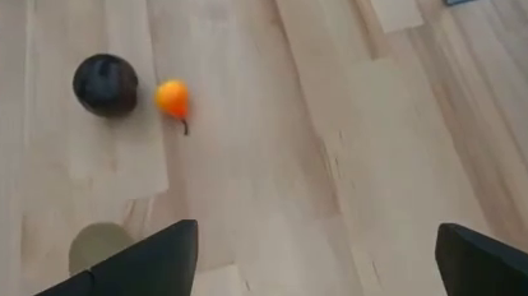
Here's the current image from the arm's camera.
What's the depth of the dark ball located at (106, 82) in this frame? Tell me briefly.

Somewhere near 364 mm.

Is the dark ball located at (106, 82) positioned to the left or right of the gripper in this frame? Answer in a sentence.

That's left.

